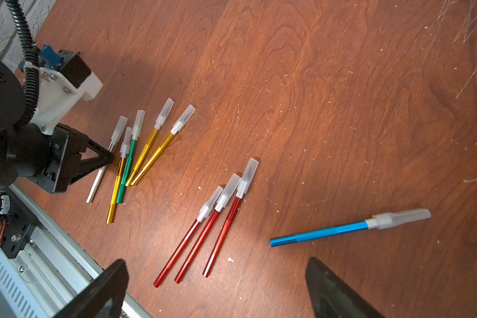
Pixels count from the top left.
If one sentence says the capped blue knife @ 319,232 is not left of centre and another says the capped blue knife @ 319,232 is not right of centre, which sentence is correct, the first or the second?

the first

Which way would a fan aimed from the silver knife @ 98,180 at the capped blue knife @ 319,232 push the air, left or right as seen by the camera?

right

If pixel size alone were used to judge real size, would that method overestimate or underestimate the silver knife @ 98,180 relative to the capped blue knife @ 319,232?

underestimate

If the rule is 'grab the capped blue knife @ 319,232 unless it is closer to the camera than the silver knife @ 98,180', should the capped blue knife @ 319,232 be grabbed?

no

